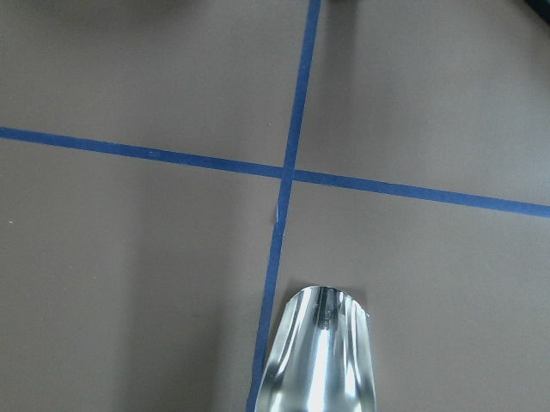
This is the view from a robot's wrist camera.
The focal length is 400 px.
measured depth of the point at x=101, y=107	352 millimeters
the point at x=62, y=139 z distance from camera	354 millimeters
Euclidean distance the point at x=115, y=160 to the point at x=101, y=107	48 millimeters
